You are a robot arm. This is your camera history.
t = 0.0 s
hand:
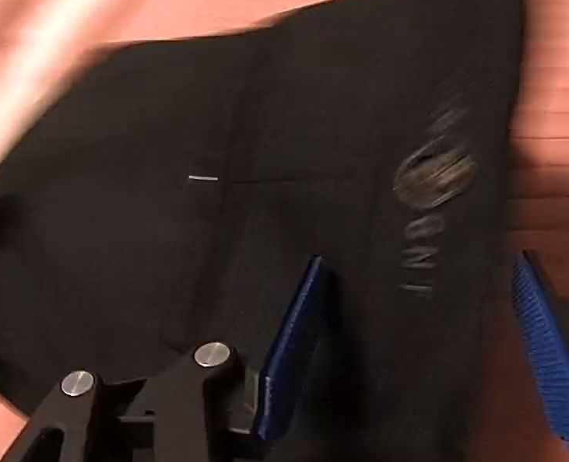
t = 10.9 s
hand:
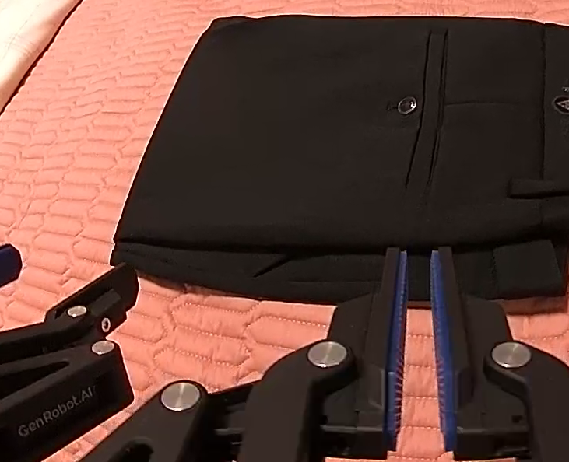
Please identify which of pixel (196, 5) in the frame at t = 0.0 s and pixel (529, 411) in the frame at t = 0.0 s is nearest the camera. Pixel (529, 411) in the frame at t = 0.0 s.
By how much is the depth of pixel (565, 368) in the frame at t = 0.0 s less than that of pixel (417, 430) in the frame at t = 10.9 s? 17.2 cm.
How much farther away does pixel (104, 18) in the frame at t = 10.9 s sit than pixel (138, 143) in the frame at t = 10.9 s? Roughly 21.2 cm.
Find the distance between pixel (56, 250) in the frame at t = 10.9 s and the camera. Roughly 42.7 cm.
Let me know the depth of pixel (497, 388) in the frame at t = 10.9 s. Roughly 8.0 cm.
